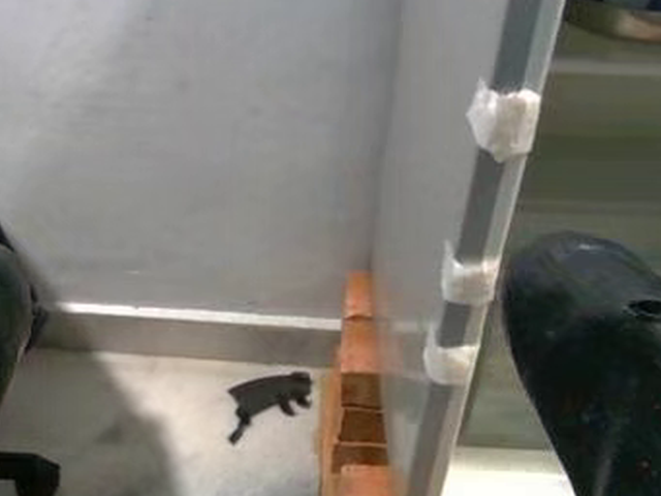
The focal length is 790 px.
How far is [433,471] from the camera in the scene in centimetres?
70.3

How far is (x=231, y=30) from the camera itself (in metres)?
0.905

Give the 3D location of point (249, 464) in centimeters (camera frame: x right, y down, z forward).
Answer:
(-11.1, 28.9, 105.6)

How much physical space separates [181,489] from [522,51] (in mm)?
755

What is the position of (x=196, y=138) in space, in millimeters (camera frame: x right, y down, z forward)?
(-170, -139, 981)

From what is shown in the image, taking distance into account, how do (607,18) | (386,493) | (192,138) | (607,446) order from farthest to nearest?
(192,138) > (386,493) > (607,18) > (607,446)

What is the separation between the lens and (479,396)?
2.529 ft

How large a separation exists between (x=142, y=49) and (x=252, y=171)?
8.25 inches

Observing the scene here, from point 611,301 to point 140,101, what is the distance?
922 mm

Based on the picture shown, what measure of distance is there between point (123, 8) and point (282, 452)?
2.015 feet

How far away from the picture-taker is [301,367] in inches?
47.24

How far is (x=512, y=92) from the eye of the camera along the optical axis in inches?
18.96

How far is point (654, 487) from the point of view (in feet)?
0.250

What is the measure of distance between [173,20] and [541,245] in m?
0.859

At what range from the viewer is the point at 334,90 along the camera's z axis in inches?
37.56

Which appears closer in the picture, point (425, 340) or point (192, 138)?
point (425, 340)

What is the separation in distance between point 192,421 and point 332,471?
0.788ft

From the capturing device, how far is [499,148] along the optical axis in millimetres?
498

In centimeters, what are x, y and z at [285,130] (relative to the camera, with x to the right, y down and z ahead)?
(-5.7, -14.7, 98.1)

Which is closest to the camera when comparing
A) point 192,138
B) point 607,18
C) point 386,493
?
point 607,18

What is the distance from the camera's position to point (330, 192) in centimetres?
103.6

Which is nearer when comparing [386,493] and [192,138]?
[386,493]

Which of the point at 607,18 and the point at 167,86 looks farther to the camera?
the point at 167,86
